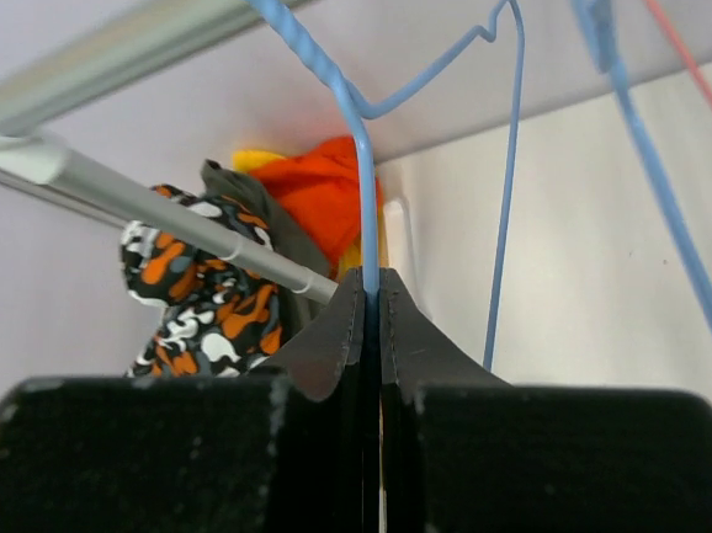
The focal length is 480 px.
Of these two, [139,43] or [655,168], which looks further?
[655,168]

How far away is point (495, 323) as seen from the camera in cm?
58.3

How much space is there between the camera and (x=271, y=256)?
371 millimetres

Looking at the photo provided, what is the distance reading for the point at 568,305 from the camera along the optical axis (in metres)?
0.55

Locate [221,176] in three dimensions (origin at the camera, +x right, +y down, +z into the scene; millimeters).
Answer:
(-162, -108, 586)

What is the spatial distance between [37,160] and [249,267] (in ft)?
0.52

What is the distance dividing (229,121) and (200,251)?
0.25m

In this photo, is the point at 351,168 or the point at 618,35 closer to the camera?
the point at 618,35

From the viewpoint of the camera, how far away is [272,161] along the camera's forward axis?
0.66m

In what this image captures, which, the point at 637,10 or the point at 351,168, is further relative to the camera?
the point at 351,168

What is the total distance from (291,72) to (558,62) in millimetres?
305

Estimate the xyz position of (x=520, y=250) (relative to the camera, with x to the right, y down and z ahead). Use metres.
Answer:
(0.206, -0.020, 0.597)

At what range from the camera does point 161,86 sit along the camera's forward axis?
1.900ft

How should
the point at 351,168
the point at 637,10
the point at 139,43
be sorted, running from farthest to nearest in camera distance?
the point at 351,168, the point at 637,10, the point at 139,43

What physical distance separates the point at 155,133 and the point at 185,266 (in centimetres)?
30.1

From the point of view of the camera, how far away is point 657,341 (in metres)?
0.49

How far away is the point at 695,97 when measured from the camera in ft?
1.78

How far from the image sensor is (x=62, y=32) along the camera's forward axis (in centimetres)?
50.4

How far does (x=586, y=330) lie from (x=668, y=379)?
0.09 m

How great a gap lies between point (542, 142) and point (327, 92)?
289 mm

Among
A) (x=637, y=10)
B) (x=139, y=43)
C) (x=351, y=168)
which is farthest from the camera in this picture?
(x=351, y=168)

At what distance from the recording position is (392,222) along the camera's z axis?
2.229 feet

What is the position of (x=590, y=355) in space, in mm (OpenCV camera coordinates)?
(258, 98, 519)
